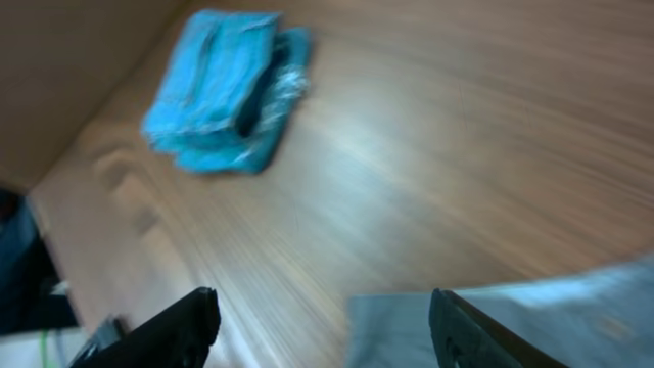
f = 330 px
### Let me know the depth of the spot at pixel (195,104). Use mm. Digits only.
440

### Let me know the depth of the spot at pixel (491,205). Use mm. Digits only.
310

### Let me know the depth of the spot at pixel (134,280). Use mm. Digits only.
453

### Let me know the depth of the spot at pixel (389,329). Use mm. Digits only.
306

